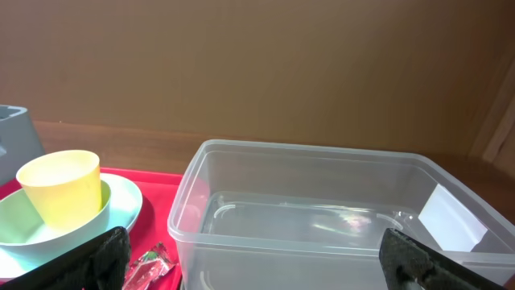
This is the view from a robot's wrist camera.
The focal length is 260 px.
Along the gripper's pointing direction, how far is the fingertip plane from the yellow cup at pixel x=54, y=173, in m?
0.187

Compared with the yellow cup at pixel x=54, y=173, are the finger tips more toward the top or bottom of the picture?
bottom

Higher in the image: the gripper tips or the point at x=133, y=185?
the point at x=133, y=185

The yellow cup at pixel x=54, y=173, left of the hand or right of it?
left

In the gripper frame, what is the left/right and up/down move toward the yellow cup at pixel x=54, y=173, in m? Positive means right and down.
[-0.236, 0.086]

